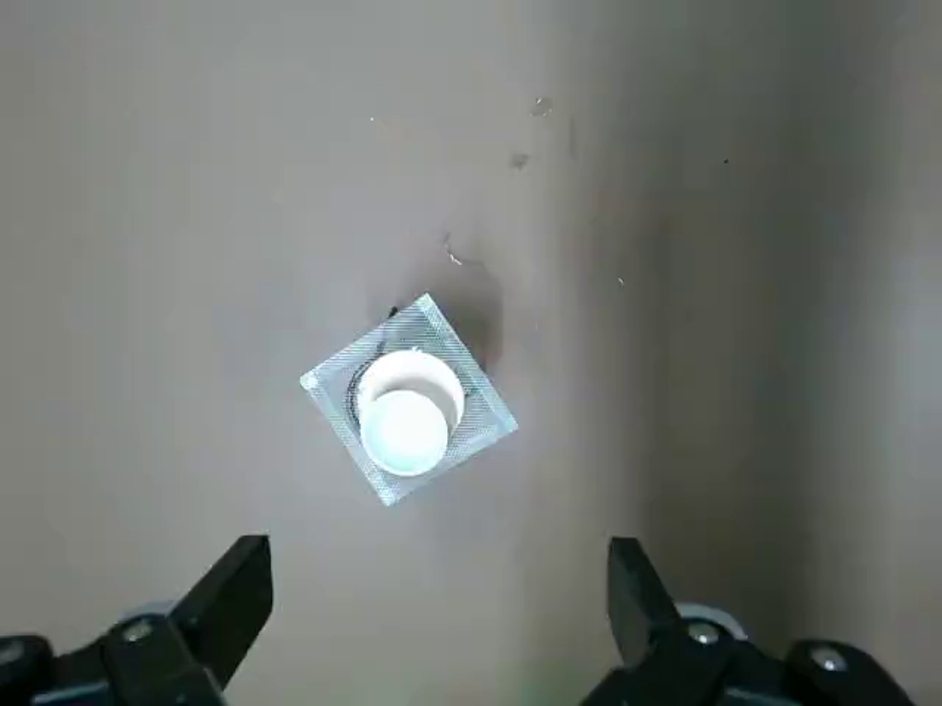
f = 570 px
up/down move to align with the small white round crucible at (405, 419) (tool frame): down 2.8 cm
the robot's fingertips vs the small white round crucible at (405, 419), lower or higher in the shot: lower
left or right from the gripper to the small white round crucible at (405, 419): left
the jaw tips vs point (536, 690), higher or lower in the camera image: higher
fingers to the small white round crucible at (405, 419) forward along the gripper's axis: 27.0 cm
